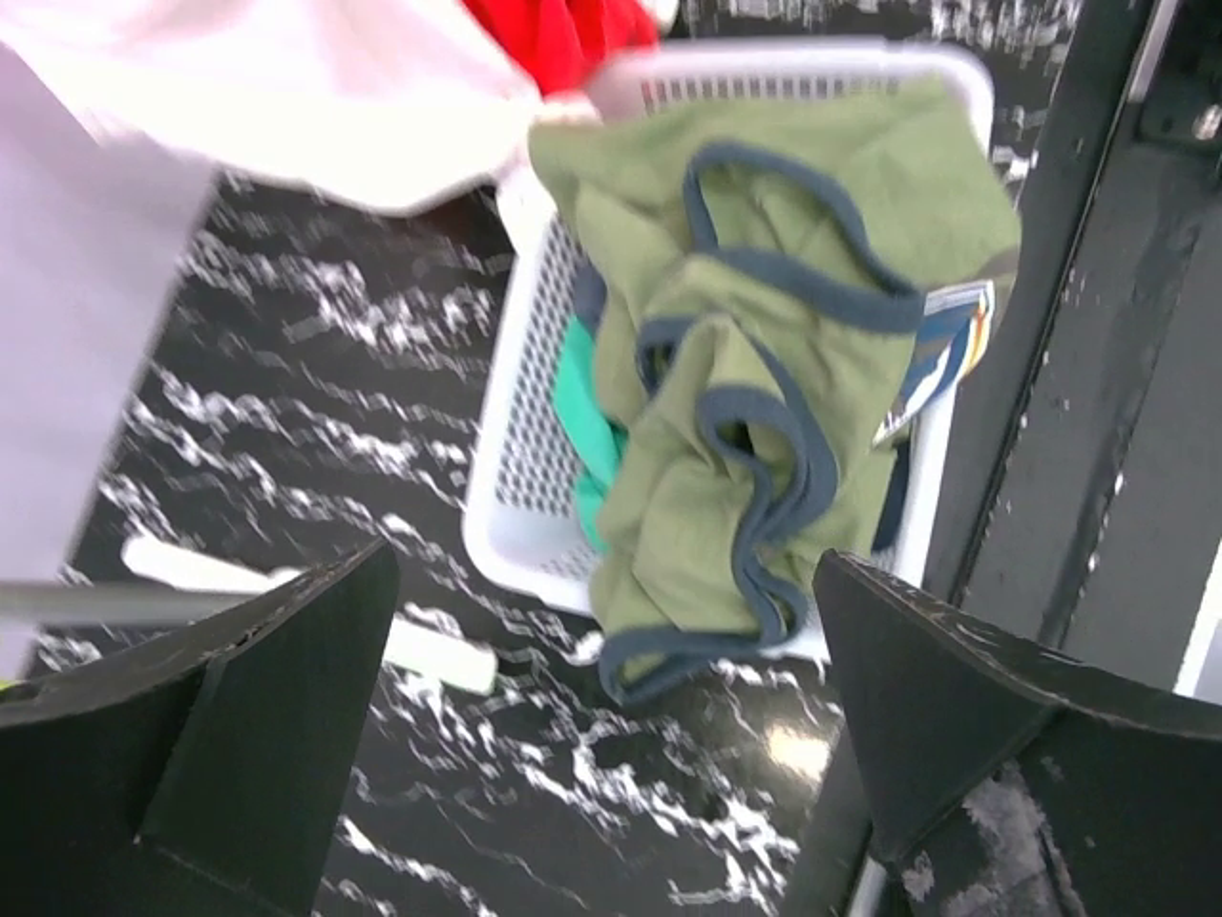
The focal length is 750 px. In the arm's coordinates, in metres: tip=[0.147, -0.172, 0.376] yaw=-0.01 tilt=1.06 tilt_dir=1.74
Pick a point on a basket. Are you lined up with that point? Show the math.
Basket: at (524, 539)
Spot straight below the gripper: (747, 578)
Gap right in the picture ≈ -0.151 m
Gap up in the picture ≈ 0.024 m
Picture right, in the arm's axes = (cos(yaw), sin(yaw)) = (cos(-0.01), sin(-0.01)) = (1.000, -0.010)
Picture up, in the arm's axes = (-sin(yaw), cos(yaw)) = (0.010, 1.000)
Move = gap right × picture right + gap up × picture up = -0.151 × (1.000, -0.010) + 0.024 × (0.010, 1.000) = (-0.151, 0.026) m
Goal = tip + move = (0.147, -0.172) + (-0.151, 0.026) = (-0.004, -0.146) m
Distance to move = √((-0.151)² + 0.026²) = 0.153 m
Lined up (within 0.02 m)? 0.153 ≥ 0.02, so no
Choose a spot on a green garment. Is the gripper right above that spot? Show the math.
Green garment: at (753, 354)
Spot straight below the gripper: (747, 578)
Gap right in the picture ≈ 0.011 m
Gap up in the picture ≈ 0.095 m
Picture right, in the arm's axes = (cos(yaw), sin(yaw)) = (cos(-0.01), sin(-0.01)) = (1.000, -0.010)
Picture up, in the arm's axes = (-sin(yaw), cos(yaw)) = (0.010, 1.000)
Move = gap right × picture right + gap up × picture up = 0.011 × (1.000, -0.010) + 0.095 × (0.010, 1.000) = (0.012, 0.095) m
Goal = tip + move = (0.147, -0.172) + (0.012, 0.095) = (0.159, -0.077) m
Distance to move = √(0.012² + 0.095²) = 0.096 m
Lined up (within 0.02 m)? 0.096 ≥ 0.02, so no
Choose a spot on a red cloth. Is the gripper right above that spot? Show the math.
Red cloth: at (558, 39)
Spot straight below the gripper: (747, 578)
Gap right in the picture ≈ -0.097 m
Gap up in the picture ≈ 0.298 m
Picture right, in the arm's axes = (cos(yaw), sin(yaw)) = (cos(-0.01), sin(-0.01)) = (1.000, -0.010)
Picture up, in the arm's axes = (-sin(yaw), cos(yaw)) = (0.010, 1.000)
Move = gap right × picture right + gap up × picture up = -0.097 × (1.000, -0.010) + 0.298 × (0.010, 1.000) = (-0.094, 0.299) m
Goal = tip + move = (0.147, -0.172) + (-0.094, 0.299) = (0.053, 0.127) m
Distance to move = √((-0.094)² + 0.299²) = 0.313 m
Lined up (within 0.02 m)? 0.313 ≥ 0.02, so no
